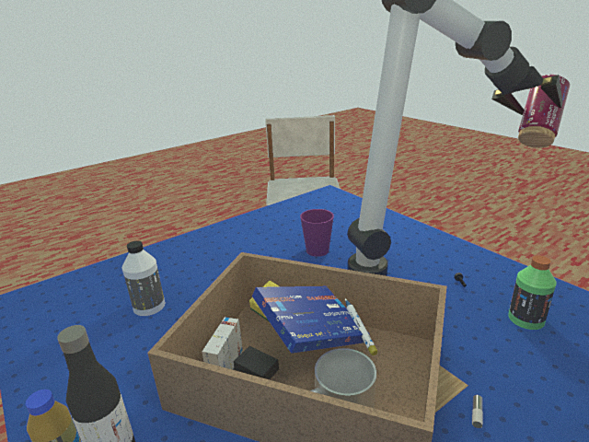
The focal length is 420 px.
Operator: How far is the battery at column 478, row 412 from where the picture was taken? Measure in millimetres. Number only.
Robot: 626
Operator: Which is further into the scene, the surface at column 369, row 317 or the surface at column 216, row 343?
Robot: surface at column 369, row 317
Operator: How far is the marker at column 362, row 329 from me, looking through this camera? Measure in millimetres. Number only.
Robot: 682
